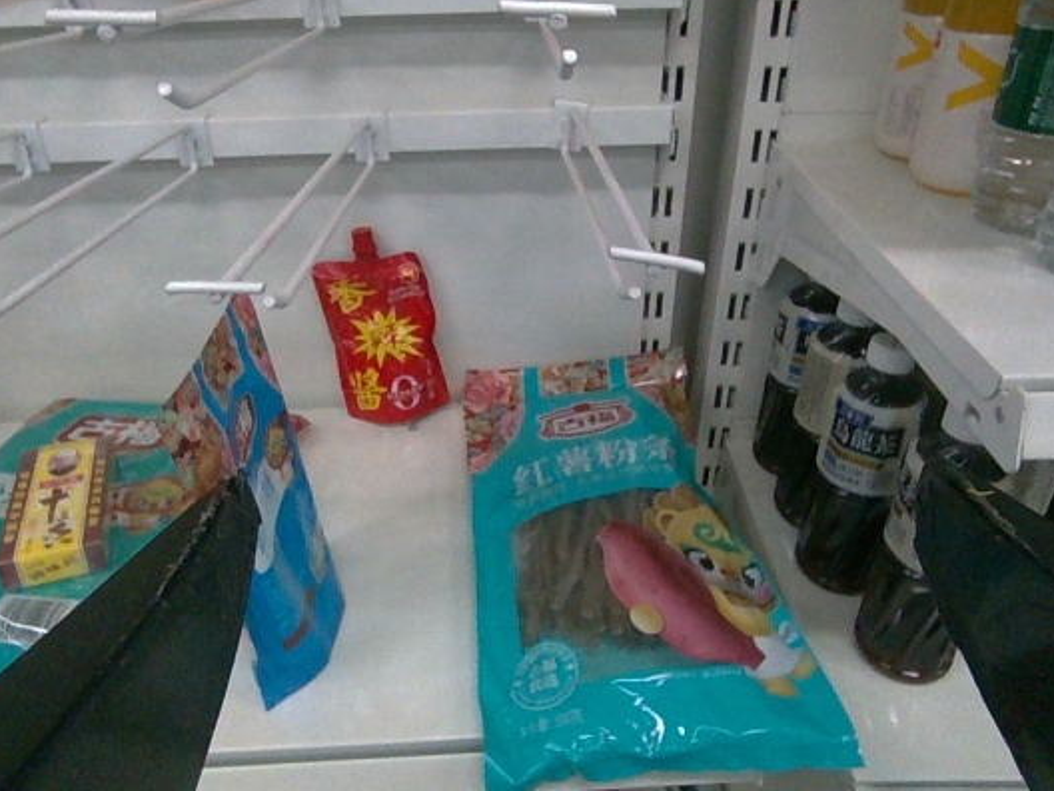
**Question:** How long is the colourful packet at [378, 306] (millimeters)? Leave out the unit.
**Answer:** 175

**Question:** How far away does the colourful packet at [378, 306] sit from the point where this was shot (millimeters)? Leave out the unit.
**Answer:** 688

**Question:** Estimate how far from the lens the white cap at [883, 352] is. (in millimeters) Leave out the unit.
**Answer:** 537

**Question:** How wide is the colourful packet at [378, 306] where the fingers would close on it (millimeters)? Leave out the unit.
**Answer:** 91

